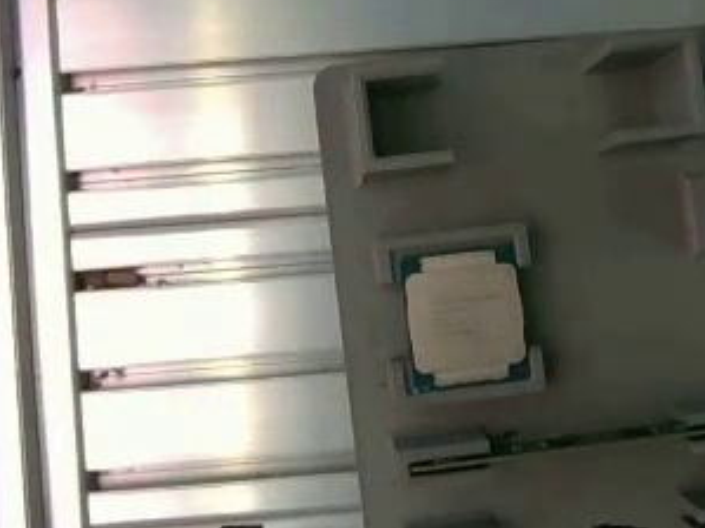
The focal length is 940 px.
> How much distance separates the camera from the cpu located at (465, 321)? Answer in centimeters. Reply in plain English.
Its depth is about 35.4 cm.
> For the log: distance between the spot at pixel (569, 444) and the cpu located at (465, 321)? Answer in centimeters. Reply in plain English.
~6.4 cm
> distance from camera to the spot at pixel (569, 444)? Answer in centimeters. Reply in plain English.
Somewhere near 36.5 cm.
